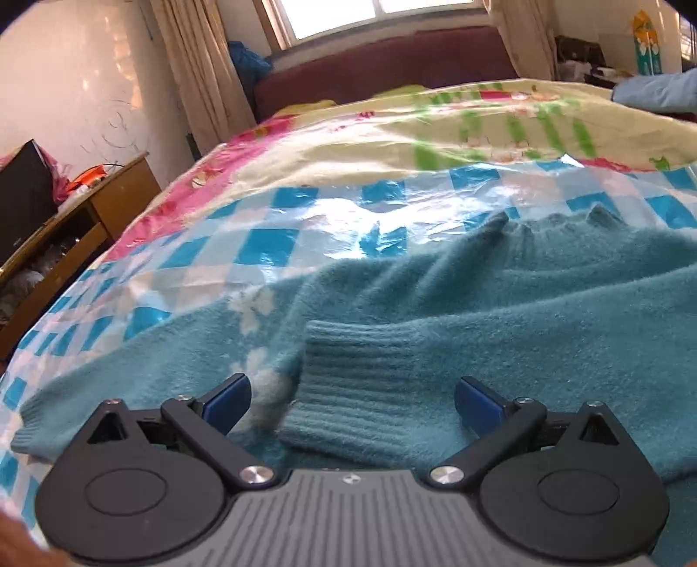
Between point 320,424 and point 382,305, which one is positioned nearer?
point 320,424

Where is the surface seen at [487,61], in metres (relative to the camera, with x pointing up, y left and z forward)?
(1.322, -0.743, 1.277)

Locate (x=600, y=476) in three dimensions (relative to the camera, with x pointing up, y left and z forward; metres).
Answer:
(-0.038, -0.055, 0.048)

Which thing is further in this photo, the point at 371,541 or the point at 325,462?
the point at 325,462

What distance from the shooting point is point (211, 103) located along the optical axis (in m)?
1.594

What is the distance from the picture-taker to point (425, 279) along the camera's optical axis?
21.3cm

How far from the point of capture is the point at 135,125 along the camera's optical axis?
4.572 ft

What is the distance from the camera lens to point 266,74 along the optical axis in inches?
64.60

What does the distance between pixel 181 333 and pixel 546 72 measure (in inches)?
75.23

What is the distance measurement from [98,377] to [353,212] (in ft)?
1.000

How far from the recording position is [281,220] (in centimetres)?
34.5

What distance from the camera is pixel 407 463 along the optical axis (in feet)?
0.424

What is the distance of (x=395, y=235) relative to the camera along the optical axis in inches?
11.55

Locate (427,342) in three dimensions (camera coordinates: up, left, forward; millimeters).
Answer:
(-21, -43, 179)

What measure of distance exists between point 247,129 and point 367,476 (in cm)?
214.1

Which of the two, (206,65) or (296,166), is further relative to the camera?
(206,65)

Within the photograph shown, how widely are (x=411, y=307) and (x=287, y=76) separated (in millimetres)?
2014

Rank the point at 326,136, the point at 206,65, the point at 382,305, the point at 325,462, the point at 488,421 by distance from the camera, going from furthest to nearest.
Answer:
1. the point at 206,65
2. the point at 326,136
3. the point at 382,305
4. the point at 325,462
5. the point at 488,421

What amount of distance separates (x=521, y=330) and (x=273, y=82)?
210.2cm

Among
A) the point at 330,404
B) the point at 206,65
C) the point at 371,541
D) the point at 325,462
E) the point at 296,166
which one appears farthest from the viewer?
the point at 206,65

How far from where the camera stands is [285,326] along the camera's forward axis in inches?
7.96

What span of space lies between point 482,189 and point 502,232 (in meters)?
0.102

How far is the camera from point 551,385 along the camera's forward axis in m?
0.136
